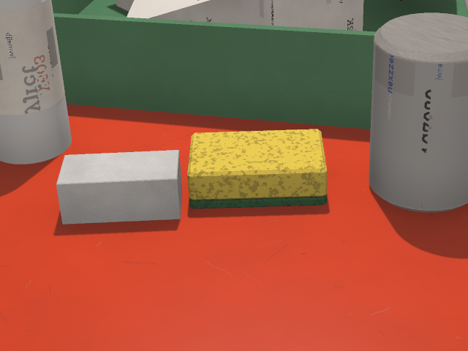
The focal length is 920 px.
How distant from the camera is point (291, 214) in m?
0.596

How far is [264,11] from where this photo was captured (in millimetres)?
749

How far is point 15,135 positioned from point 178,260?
0.578ft

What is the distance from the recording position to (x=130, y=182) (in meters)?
0.582

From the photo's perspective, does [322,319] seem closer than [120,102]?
Yes

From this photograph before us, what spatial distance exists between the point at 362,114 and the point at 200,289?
0.225 m

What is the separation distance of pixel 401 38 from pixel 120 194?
7.87 inches

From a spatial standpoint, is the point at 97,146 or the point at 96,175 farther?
the point at 97,146

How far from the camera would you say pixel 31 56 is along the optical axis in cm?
63.2

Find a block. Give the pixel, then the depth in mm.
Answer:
(120,187), 584 mm

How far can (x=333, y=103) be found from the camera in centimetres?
69.1

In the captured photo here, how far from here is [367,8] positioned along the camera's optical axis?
2.975ft

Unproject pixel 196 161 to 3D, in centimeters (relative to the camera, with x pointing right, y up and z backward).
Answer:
(-2.5, 0.9, -60.6)

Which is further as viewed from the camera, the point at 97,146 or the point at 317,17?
the point at 317,17

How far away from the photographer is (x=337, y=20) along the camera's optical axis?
2.590 feet

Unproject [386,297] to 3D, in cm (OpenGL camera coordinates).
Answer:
(8.6, -6.8, -51.9)

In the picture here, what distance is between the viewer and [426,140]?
0.561 metres

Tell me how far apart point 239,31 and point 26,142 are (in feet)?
0.572
